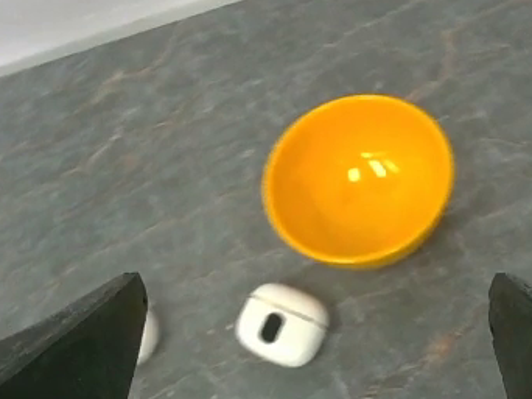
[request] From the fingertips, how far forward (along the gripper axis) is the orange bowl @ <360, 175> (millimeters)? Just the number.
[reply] 189
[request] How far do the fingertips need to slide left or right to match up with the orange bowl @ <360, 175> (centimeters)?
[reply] right by 2.7
